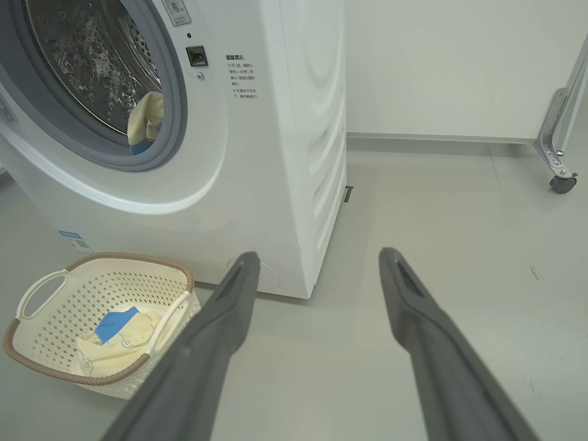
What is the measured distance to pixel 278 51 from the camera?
1.122 feet

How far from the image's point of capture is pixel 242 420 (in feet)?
1.652

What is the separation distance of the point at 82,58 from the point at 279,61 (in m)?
0.476

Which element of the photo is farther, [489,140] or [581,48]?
[489,140]

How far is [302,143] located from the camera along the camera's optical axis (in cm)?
45.7

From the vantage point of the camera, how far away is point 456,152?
974 millimetres

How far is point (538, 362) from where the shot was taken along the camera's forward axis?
48.3 cm

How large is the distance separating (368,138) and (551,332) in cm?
73.6

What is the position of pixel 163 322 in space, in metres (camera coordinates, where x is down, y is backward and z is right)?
(0.153, -0.470, -0.192)

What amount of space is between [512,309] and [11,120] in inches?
38.58

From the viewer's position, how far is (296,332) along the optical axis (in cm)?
60.1

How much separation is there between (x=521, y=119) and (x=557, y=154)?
0.147 metres

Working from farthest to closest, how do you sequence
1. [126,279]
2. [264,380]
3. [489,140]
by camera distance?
[489,140], [126,279], [264,380]

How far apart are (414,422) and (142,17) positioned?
2.141ft

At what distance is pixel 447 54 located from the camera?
0.788m

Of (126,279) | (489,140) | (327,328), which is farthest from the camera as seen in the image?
(489,140)

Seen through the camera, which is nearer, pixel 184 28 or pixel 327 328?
pixel 184 28

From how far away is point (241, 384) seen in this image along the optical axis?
54.6 centimetres

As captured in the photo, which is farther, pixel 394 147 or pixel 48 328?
pixel 394 147

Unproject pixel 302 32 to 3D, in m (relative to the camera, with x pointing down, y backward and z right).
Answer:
(-0.246, -0.396, 0.012)

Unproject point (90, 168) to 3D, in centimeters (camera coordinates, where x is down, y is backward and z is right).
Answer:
(-9.4, -57.3, -36.2)

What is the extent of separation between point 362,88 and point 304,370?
0.785 m

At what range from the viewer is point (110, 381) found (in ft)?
1.413
